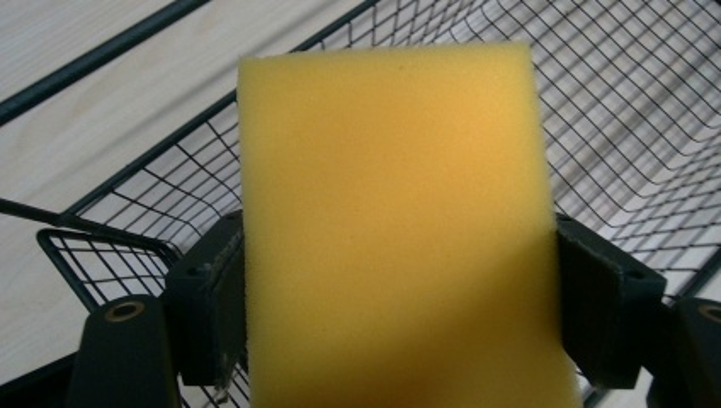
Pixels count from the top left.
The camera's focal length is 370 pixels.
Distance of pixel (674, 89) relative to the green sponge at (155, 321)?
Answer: not in this picture
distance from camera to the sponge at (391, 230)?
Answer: ~7.2 cm
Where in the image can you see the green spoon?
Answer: not found
